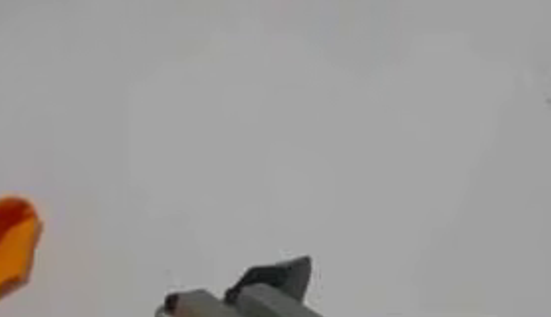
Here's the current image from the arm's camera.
Query: Say the depth of the spot at pixel <339, 102>. (Unit: cm) Leave out the unit.
Result: 48.1
Query: Tell which is farther away: the spot at pixel <284, 22> or the spot at pixel <220, 266>.
Result: spot at pixel <284, 22>
Query: I'm wondering how far the spot at pixel <433, 84> is from the spot at pixel <514, 256>. (Unit: cm) Leave out the unit.
Result: 17.8
Query: Depth estimate for the spot at pixel <232, 78>, please. (Unit: cm) Leave out the unit.
Result: 52.6
Query: Estimate how far from the lens the spot at pixel <514, 256> is. (Unit: cm) Leave out the unit.
Result: 34.5
Query: Need depth of the spot at pixel <433, 84> from the camera. (Unit: cm) Leave out the unit.
Result: 48.3
